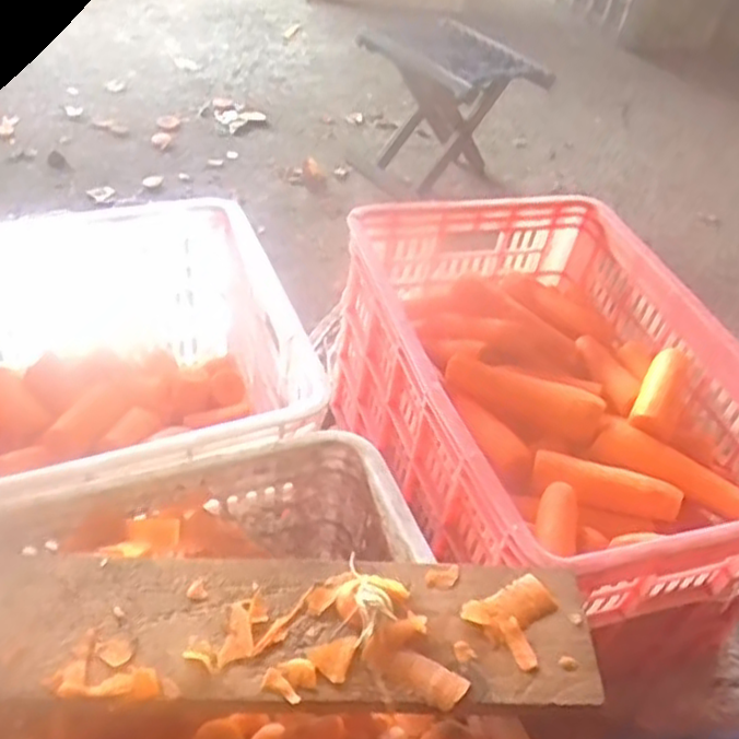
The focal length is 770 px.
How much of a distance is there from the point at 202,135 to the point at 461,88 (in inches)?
22.15

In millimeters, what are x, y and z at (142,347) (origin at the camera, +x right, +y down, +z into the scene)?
(-288, -28, 981)

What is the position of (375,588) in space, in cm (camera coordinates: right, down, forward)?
(0.4, 14.7, 51.7)

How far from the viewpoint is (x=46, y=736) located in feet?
1.660

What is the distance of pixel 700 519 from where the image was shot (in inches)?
30.76

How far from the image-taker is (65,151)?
56.51 inches

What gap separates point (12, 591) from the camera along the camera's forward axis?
0.499 m

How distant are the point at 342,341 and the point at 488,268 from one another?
8.27 inches

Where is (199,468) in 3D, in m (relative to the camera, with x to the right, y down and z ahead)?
(-0.136, 0.079, 0.616)

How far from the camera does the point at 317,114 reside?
5.453 ft

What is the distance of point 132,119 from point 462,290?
2.938 feet

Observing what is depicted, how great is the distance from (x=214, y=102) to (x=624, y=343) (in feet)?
3.506

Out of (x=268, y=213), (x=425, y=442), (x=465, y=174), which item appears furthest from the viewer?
(x=465, y=174)

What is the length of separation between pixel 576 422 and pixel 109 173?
100.2cm

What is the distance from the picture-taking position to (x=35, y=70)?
1651 millimetres

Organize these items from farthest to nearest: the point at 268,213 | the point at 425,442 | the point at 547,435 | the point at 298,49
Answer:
the point at 298,49 → the point at 268,213 → the point at 547,435 → the point at 425,442

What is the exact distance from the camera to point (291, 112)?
5.442 feet

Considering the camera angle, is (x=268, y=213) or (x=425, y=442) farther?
(x=268, y=213)

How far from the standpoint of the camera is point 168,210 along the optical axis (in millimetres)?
870

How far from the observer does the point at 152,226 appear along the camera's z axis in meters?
0.883

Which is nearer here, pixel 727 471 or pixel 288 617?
pixel 288 617

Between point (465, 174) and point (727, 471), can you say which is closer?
point (727, 471)

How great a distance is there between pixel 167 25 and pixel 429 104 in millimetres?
808
